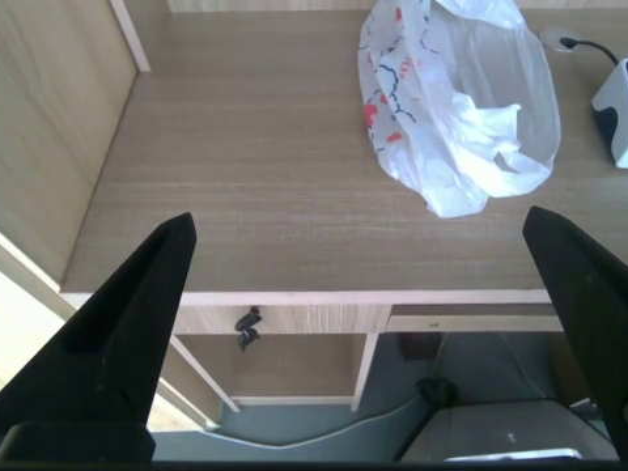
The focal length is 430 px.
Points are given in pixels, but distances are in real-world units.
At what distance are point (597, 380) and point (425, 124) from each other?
0.344 meters

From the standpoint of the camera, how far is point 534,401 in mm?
988

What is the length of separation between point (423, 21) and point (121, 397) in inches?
18.11

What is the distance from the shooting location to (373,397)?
1004 mm

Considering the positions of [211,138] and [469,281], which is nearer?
[469,281]

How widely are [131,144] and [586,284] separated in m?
0.496

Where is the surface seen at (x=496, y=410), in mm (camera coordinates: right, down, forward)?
(419, 401, 975)

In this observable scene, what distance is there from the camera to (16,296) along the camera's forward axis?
0.364 meters

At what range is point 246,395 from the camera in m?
0.907

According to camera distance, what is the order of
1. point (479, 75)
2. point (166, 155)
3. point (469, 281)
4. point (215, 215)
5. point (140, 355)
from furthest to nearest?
point (479, 75) > point (166, 155) > point (215, 215) > point (469, 281) > point (140, 355)

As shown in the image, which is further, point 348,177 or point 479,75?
point 479,75

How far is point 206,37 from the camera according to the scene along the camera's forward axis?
0.617 metres

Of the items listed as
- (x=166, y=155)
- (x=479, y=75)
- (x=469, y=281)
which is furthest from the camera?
(x=479, y=75)

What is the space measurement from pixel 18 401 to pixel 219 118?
0.486 m

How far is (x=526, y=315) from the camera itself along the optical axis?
47.8 cm

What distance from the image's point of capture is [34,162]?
364 millimetres

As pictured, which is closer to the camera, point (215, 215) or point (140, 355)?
point (140, 355)

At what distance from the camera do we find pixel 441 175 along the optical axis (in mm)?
408

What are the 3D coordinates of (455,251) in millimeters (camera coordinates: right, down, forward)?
(137, 16, 415)

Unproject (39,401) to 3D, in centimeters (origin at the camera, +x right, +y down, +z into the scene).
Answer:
(-4.5, 2.7, 7.0)

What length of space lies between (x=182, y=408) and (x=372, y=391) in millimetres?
452

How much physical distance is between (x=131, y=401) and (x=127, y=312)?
18 millimetres

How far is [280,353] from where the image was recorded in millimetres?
951
